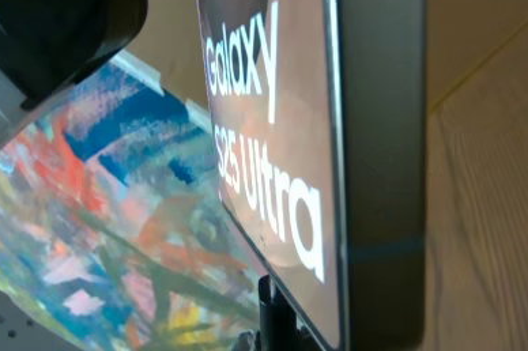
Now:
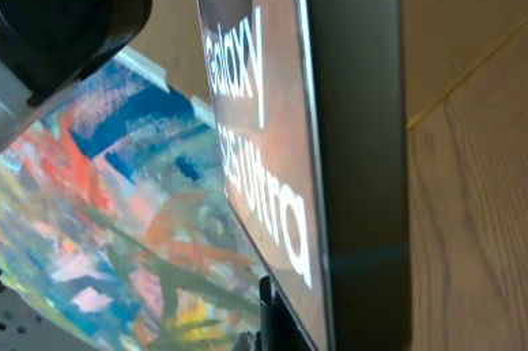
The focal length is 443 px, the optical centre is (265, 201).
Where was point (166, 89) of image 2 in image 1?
[161, 92]
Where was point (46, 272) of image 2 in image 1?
[38, 275]
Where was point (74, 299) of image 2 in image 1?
[65, 302]
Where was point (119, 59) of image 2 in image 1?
[114, 62]
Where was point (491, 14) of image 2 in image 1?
[484, 23]
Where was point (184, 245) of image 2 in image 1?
[177, 248]
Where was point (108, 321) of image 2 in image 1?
[99, 324]
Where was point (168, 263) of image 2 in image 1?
[160, 266]
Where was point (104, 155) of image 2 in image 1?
[97, 158]
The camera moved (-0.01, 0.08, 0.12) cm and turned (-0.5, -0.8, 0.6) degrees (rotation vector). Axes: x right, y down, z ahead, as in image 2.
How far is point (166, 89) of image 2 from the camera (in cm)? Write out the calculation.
Same point in image 1: (161, 92)
Lens distortion: small
Without the rotation = (161, 92) rotated by (0.5, 0.8, -0.6) degrees = (166, 89)
Disparity in x = 166 - 166 = 0 px, too small to triangulate
Estimated depth ~ 83.4 cm
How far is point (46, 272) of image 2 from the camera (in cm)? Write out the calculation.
Same point in image 1: (38, 275)
Lens distortion: small
Without the rotation = (38, 275) rotated by (0.5, 0.8, -0.6) degrees = (47, 273)
Disparity in x = 47 - 46 = 1 px, too small to triangulate
Estimated depth ~ 129.3 cm
